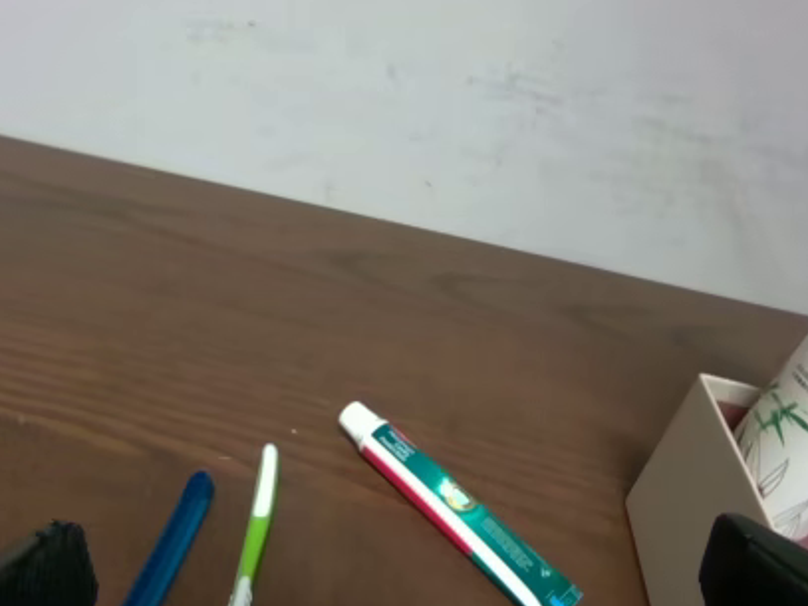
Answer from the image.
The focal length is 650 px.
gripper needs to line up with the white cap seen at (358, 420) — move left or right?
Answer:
left
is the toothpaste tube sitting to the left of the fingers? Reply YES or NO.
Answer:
NO
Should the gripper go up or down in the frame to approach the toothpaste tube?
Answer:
down
